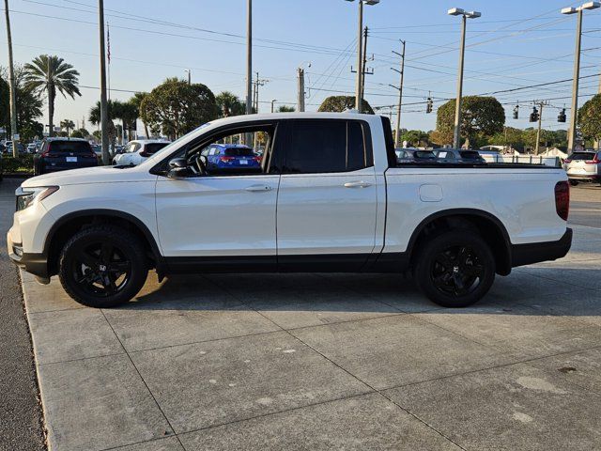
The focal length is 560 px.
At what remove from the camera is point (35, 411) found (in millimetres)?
3400

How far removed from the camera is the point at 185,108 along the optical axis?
44719 mm

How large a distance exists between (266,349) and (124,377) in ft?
3.53

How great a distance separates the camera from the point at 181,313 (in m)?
5.29

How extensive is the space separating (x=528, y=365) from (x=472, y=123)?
64291 mm

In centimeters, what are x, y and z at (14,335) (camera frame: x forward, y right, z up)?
(469, -240, -93)

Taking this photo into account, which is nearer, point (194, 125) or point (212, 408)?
point (212, 408)

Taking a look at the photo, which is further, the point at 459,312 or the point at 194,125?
the point at 194,125

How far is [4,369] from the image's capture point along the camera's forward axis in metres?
3.98

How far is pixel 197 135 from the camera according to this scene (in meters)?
5.39

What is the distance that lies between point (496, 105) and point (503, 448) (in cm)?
6626

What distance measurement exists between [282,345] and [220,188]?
1617mm

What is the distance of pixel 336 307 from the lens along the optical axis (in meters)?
5.54

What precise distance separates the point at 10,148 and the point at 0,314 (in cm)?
6009

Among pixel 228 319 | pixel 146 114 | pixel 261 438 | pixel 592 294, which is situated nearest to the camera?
pixel 261 438

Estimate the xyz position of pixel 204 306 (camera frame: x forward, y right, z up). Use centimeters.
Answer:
(551, -95, -80)

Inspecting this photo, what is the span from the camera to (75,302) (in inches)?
220

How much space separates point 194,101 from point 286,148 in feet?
135

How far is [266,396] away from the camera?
3562 millimetres

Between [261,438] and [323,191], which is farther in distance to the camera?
[323,191]

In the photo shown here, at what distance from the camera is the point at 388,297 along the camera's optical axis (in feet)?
19.6

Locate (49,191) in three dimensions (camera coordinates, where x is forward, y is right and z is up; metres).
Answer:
(5.23, -2.35, 0.32)

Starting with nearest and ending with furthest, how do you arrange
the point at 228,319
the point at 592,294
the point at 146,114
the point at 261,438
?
the point at 261,438 < the point at 228,319 < the point at 592,294 < the point at 146,114
